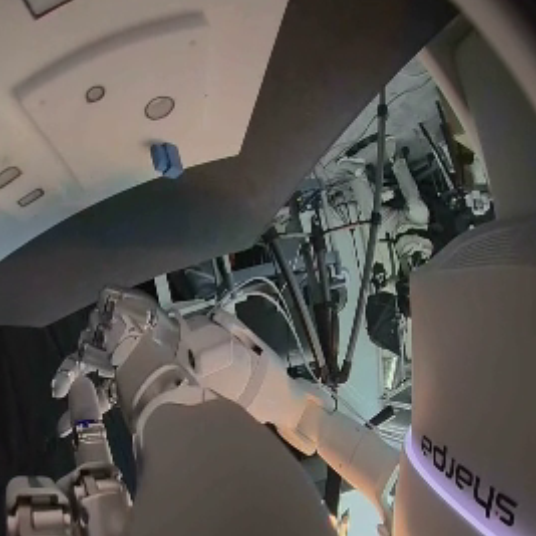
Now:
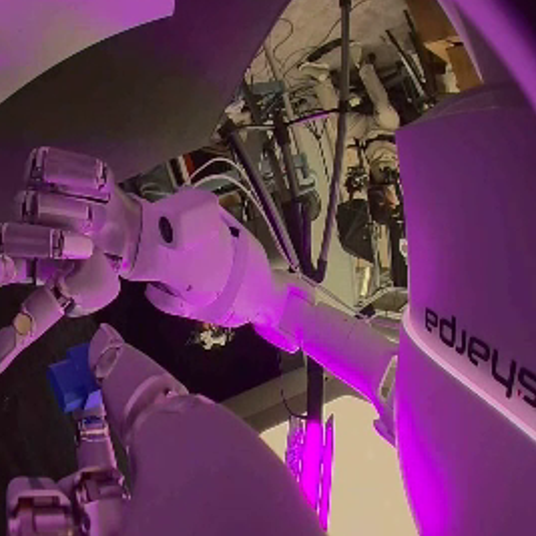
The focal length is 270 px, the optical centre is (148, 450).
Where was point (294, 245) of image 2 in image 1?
[321, 345]
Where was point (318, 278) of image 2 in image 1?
[341, 378]
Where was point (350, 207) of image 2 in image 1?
[378, 302]
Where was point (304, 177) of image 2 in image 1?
[336, 274]
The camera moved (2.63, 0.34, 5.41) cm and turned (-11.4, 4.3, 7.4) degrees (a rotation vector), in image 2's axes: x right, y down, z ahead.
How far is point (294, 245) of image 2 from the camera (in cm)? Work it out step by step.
Match in image 1: (321, 345)
Lens distortion: too large to triangulate
Estimated depth: about 53.8 cm
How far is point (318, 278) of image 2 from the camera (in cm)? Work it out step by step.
Match in image 1: (341, 378)
Lens distortion: too large to triangulate
Estimated depth: about 54.7 cm
